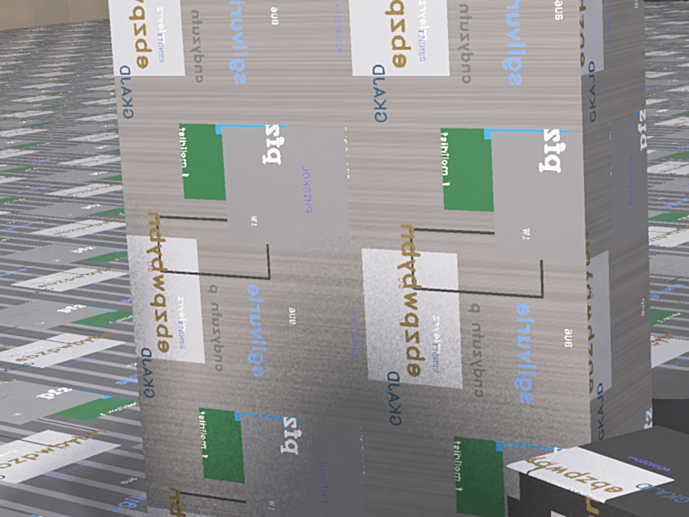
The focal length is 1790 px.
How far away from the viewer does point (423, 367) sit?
2.076 feet

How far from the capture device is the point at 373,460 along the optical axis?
0.651 meters

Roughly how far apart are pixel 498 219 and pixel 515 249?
0.012 m

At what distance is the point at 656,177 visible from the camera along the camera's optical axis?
164.8cm

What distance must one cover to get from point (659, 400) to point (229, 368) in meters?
0.217

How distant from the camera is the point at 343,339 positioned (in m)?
0.648

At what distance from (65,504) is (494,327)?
0.898 ft

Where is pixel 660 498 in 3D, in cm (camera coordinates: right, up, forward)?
(9.4, -7.1, 53.1)

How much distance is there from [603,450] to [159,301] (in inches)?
7.62

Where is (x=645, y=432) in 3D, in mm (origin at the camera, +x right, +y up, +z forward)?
(100, -58, 597)

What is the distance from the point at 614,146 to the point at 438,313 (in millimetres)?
84

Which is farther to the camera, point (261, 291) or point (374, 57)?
point (261, 291)

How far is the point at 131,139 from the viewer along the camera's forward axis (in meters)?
0.679

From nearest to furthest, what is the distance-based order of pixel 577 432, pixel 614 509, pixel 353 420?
1. pixel 614 509
2. pixel 577 432
3. pixel 353 420

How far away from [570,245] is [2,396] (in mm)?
488

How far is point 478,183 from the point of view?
0.608m

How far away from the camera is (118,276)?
4.329 feet

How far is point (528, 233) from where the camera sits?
602mm

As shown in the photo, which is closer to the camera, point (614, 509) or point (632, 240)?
point (614, 509)

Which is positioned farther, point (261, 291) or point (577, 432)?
point (261, 291)

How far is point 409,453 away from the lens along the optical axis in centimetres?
64.3

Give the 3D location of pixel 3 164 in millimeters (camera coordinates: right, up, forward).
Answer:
(-378, 105, 1984)

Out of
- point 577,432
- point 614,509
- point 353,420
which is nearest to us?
point 614,509
